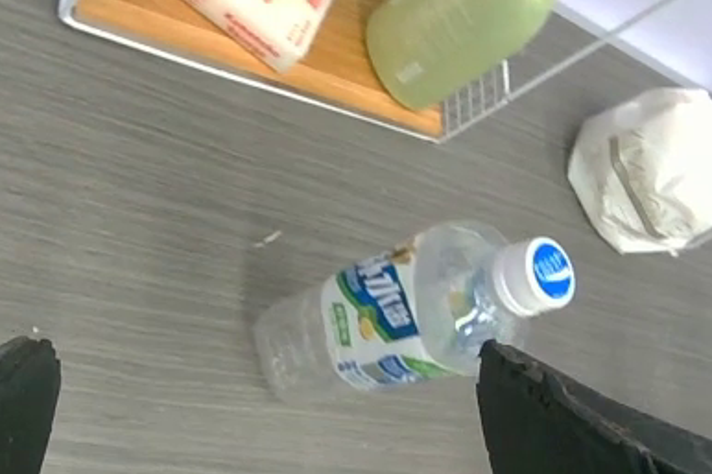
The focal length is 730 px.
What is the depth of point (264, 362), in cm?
43.6
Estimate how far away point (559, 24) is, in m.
0.729
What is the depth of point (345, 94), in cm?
52.8
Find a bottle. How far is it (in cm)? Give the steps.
Location: (410, 314)
Edge pixels: (386, 253), (444, 375)
Size in the image = √((444 - 386)² + (375 - 253)²) = 135 px
Actual size ≈ 6.3 cm
Distance = focal length × actual size / size in the image = 730 × 6.3 / 135 = 34.1 cm
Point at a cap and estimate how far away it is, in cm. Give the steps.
Location: (532, 275)
Edge pixels: (494, 287), (571, 267)
Size in the image = √((571 - 494)² + (287 - 267)²) = 80 px
Actual size ≈ 3.4 cm
Distance = focal length × actual size / size in the image = 730 × 3.4 / 80 = 31.0 cm
